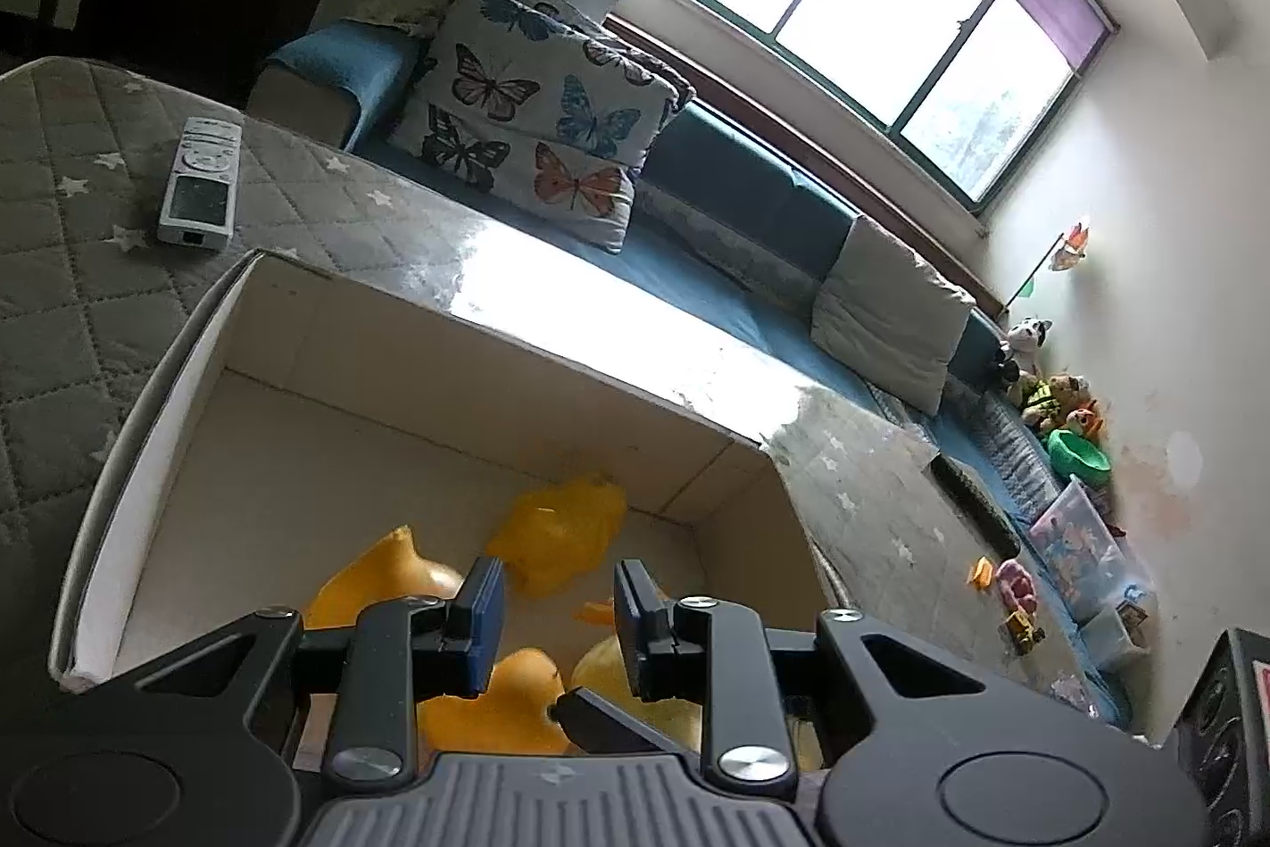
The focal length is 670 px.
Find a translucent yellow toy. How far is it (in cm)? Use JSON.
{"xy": [559, 521], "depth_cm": 27.5}
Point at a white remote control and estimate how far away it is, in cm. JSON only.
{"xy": [199, 182], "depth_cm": 34.4}
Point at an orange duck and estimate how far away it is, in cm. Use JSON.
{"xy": [377, 575], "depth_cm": 18.7}
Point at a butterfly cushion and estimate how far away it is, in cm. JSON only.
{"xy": [539, 114], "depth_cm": 138.5}
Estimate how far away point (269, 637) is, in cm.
8.4
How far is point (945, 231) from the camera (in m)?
2.424
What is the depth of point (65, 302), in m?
0.252
